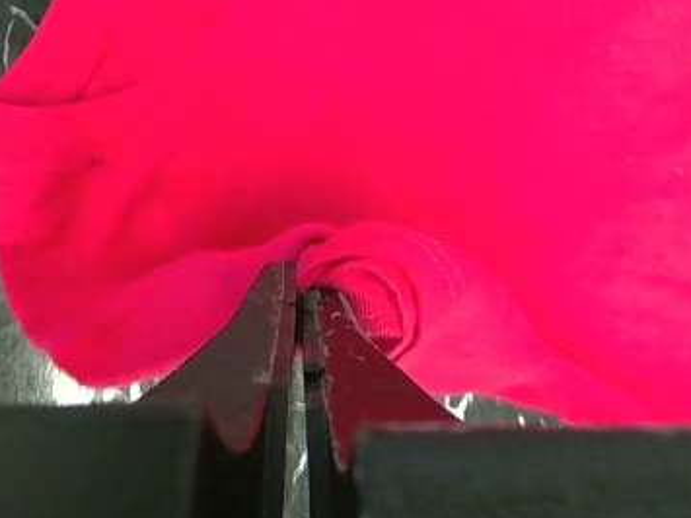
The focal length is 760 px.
[INFO] the point at x=590, y=30 distance to camera: 12.5 inches
[INFO] which nearer the point at x=290, y=160 vs the point at x=322, y=339: The point at x=322, y=339
[INFO] the point at x=666, y=92 distance from viewpoint: 12.8 inches
